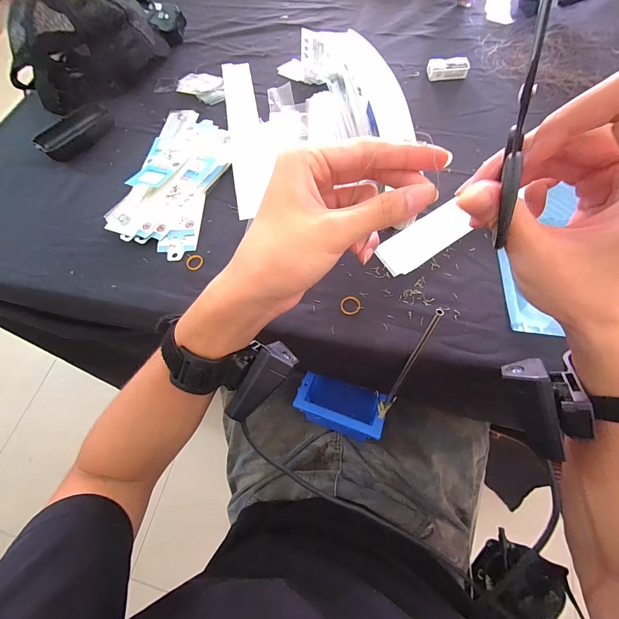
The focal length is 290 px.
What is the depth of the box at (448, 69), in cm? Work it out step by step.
Opposite edges: (426, 71), (470, 67)
True span ≈ 7.0 cm
Span in pixels = √((470 - 426)² + (71 - 67)²) = 44 px
Distance = focal length · true span / span in pixels = 290 · 7.0 / 44 = 46.1 cm
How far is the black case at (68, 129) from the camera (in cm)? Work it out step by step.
Opposite edges: (44, 153), (108, 110)
True span ≈ 11.6 cm
Span in pixels = √((108 - 44)² + (153 - 110)²) = 77 px
Distance = focal length · true span / span in pixels = 290 · 11.6 / 77 = 43.7 cm
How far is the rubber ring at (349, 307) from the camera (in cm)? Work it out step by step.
Opposite edges: (339, 306), (361, 306)
True span ≈ 2.4 cm
Span in pixels = 361 - 339 = 22 px
Distance = focal length · true span / span in pixels = 290 · 2.4 / 22 = 31.6 cm
